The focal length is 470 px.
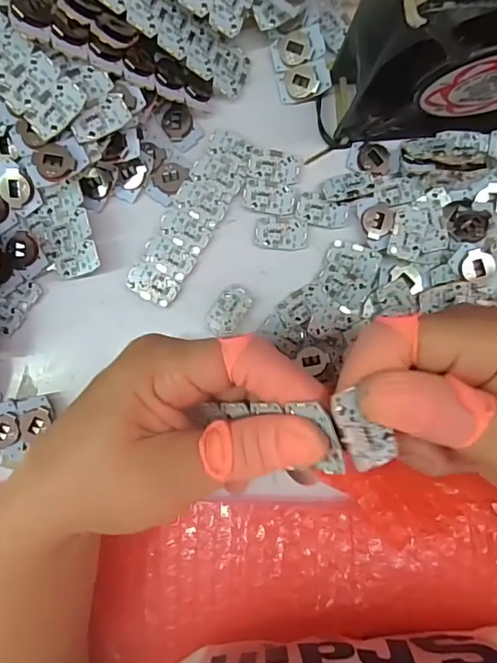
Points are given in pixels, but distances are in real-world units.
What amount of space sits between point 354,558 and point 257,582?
0.177 feet

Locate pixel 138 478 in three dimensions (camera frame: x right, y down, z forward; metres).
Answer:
(-0.040, 0.054, 0.171)

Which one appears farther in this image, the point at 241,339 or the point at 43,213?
the point at 43,213

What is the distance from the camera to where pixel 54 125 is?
22.4 cm

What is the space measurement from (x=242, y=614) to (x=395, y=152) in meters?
0.274

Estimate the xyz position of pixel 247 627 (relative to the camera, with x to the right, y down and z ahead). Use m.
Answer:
(-0.001, 0.160, 0.255)

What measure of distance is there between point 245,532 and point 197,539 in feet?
0.089

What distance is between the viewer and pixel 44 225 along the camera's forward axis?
0.867 ft

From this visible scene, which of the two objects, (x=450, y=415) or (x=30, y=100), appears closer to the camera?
(x=450, y=415)

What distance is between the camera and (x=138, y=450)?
0.172 m

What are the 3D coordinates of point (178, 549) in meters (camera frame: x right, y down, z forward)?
(-0.039, 0.122, 0.261)

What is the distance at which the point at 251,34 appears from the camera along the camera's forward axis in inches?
10.81

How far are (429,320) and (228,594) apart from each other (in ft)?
0.612

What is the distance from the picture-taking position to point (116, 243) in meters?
0.275

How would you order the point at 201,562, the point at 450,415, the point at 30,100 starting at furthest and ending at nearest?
the point at 201,562 > the point at 30,100 > the point at 450,415

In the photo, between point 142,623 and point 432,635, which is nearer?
point 432,635

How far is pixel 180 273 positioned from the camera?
0.897 ft

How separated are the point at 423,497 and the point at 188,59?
276 millimetres

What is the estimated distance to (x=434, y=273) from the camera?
273mm

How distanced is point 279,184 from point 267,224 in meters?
0.025

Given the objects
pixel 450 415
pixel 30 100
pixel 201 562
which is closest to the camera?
pixel 450 415

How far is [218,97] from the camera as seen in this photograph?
0.274m

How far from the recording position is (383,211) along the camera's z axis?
271 mm
